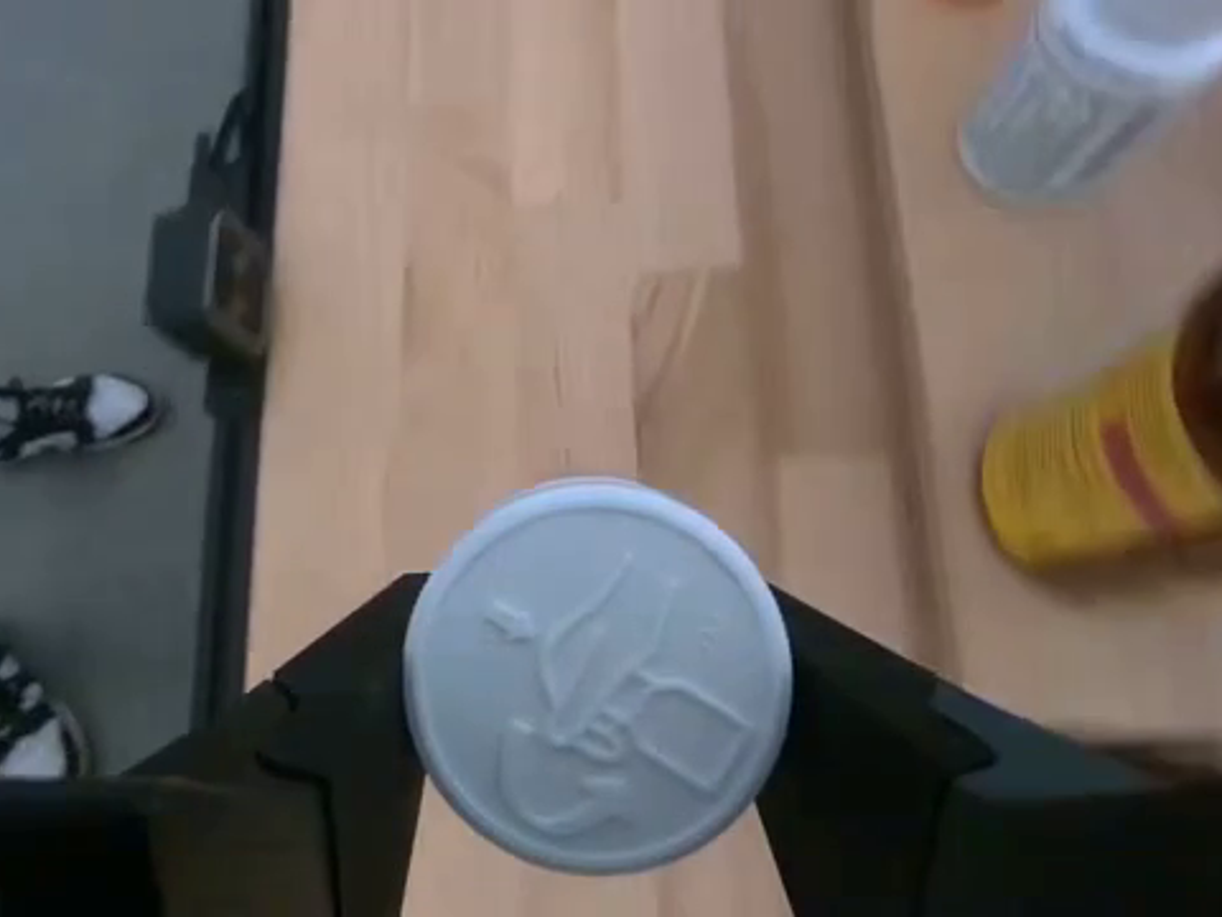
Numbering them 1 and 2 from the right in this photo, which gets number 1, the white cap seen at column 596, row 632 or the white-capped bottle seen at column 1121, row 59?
the white-capped bottle
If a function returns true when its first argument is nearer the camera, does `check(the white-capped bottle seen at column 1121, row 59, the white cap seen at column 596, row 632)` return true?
no
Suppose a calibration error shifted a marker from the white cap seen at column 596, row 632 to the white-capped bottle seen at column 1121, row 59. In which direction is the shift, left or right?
right
